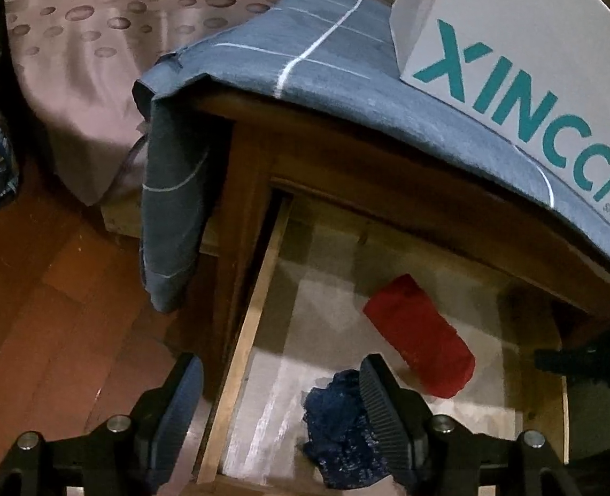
What's the as-the-crow-flies distance from point (12,174) to the open wooden drawer seen at (243,344)? Round it. Don't use digits. Seventy-five centimetres.
Which of point (367,382) or the open wooden drawer seen at (243,344) is the shorter distance from the camera? Point (367,382).
From this vantage point, how far off is point (249,479)? Round it. Don't use digits. Twenty-one centimetres.
Measure the straight-line distance from point (531,356) to point (179,321). Round it. Don't use digits. Fifty-four centimetres.
Given point (488,424) and point (12,174), return the one closer to the camera. Point (488,424).
Estimate the camera's range to point (531,356). Round it. Don't use digits. Thirty-three centimetres.
Which is at a greater distance from the camera, point (179,321) or point (553,248)? Point (179,321).
